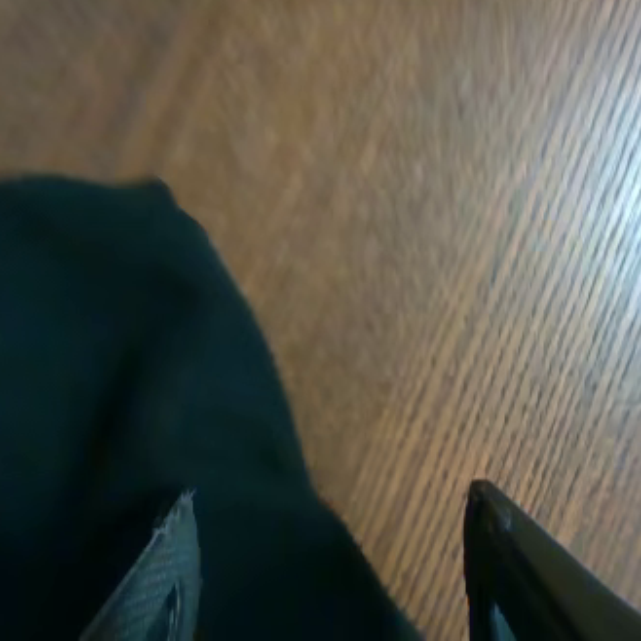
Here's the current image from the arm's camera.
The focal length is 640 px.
the dark cloth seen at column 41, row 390 depth value:
12.9 cm
the dark cloth L-R distance from jaws:
5.9 cm left
